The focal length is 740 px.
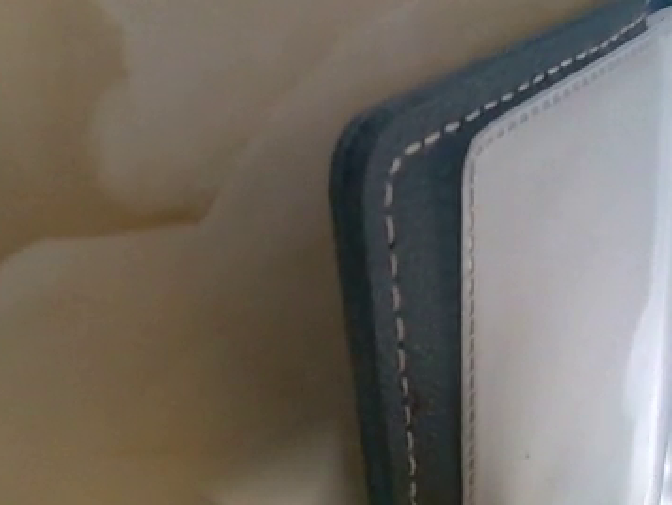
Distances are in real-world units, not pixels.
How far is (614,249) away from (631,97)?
0.020 meters

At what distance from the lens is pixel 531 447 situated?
0.090 m

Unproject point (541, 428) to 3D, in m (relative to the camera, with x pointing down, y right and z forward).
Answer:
(0.022, 0.026, 0.091)

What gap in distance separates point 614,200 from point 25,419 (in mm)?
73

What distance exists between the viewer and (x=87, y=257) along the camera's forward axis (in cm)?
7.1

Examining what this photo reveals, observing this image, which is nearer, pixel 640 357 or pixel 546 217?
pixel 546 217

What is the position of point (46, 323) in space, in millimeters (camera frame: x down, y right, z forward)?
(7, -27, 70)

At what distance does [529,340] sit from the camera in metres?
0.084

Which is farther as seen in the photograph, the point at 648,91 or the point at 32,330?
the point at 648,91

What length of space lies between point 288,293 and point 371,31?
30 millimetres

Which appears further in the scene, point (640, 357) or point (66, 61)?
point (640, 357)

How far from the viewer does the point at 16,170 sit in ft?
0.215

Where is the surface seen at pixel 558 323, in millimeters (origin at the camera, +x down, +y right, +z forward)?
(9, 27, 89)

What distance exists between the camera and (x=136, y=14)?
0.067 meters

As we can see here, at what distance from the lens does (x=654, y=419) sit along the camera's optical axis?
123mm

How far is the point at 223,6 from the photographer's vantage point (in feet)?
0.235

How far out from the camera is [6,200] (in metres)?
0.066

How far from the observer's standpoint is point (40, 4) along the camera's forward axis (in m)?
0.063

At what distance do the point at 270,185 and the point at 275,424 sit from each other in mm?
29

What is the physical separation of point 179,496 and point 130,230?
0.032m

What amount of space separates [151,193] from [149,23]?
15mm
